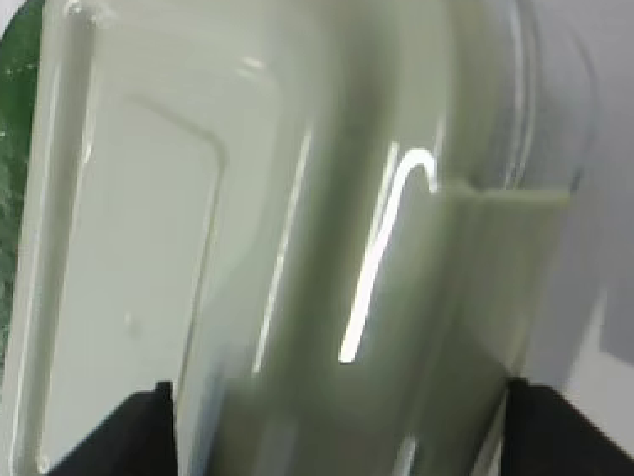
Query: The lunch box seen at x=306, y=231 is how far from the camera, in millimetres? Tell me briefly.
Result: Measured from the camera, the lunch box seen at x=306, y=231 is 101mm away.
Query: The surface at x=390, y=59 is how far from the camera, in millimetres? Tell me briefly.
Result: Measured from the camera, the surface at x=390, y=59 is 99mm away.
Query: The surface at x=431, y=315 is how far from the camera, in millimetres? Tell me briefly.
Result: Measured from the camera, the surface at x=431, y=315 is 101mm away.
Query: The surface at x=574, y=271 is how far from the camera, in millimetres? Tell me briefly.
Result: Measured from the camera, the surface at x=574, y=271 is 143mm away.
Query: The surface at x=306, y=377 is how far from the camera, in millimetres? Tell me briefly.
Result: Measured from the camera, the surface at x=306, y=377 is 105mm away.
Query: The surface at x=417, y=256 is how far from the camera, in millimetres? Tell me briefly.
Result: Measured from the camera, the surface at x=417, y=256 is 98mm away.
